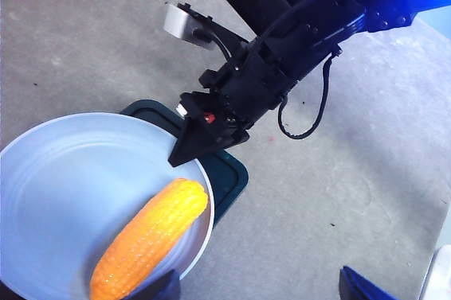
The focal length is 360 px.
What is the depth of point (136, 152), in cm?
39.5
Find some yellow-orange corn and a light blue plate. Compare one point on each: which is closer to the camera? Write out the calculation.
Yellow-orange corn: at (149, 236), depth ~ 32.3 cm
Light blue plate: at (80, 173), depth ~ 37.1 cm
Depths: 32.3 < 37.1
Answer: yellow-orange corn
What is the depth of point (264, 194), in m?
0.429
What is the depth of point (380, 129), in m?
0.540
